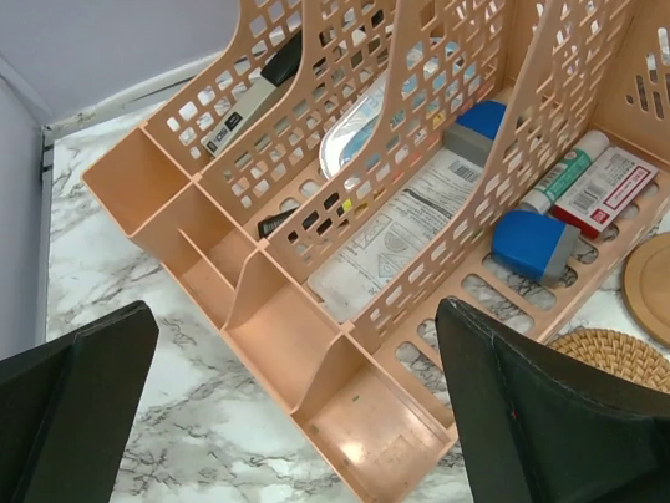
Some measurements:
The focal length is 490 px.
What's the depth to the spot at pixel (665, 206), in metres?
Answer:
0.340 metres from the camera.
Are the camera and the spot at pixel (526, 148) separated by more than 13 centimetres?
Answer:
Yes.
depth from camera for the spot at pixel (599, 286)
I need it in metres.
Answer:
Looks like 0.352 metres.
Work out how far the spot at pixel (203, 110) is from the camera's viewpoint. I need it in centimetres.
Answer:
Its depth is about 41.9 centimetres.
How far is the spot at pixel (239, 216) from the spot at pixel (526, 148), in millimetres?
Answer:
I get 231 millimetres.
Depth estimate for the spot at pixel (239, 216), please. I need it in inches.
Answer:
Roughly 16.4 inches from the viewpoint.
